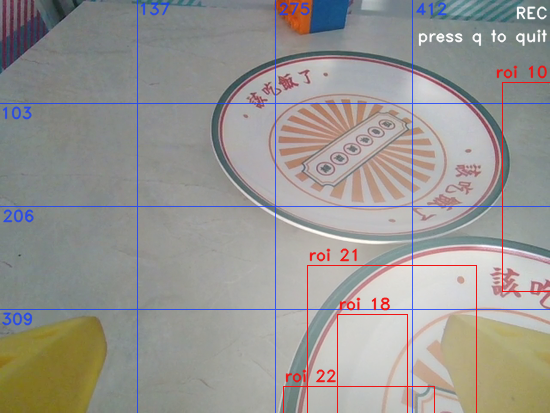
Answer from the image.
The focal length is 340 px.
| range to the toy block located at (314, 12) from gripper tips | 31 cm |
